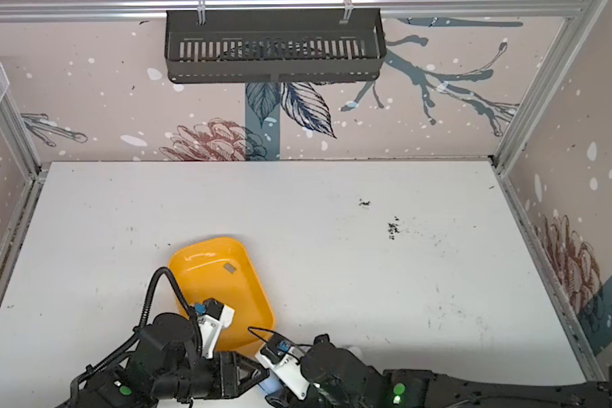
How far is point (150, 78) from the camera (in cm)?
109.9
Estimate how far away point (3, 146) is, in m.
1.173
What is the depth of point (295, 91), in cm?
113.3
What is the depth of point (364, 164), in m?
1.241
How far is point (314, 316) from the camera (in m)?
0.975
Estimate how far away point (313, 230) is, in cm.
110.7
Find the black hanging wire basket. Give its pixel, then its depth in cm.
(272, 46), 105.8 cm
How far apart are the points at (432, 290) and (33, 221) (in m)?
0.891
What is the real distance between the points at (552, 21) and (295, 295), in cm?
75.4
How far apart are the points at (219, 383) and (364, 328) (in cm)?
36.9
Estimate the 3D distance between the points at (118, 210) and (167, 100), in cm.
28.1
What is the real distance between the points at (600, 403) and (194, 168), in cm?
96.4
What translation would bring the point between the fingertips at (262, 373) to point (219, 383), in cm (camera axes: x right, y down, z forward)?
-6.5, -1.5, -8.4
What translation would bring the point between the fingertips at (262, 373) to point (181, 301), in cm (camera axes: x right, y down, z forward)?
-12.8, -11.8, -1.8
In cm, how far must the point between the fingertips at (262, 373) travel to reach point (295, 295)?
24.5
